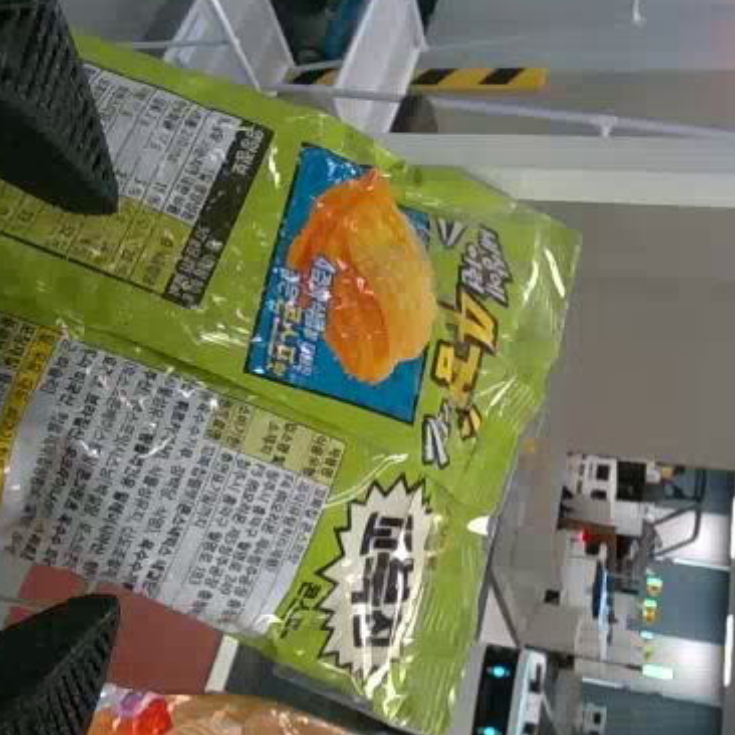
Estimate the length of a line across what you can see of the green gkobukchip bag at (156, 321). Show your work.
True span ≈ 13.3 cm
Endpoints: (62, 567), (245, 91)
Span in pixels = √((245 − 62)² + (567 − 91)²) = 510 px
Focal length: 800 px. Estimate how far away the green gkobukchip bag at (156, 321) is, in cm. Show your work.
Depth = focal length × true span / span in pixels = 800 × 13.3 / 510 = 20.9 cm
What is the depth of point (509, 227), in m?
0.253
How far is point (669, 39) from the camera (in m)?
1.815
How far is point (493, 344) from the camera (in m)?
0.239
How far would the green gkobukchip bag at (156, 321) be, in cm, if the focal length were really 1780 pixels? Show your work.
Depth = focal length × true span / span in pixels = 1780 × 13.3 / 510 = 46.4 cm
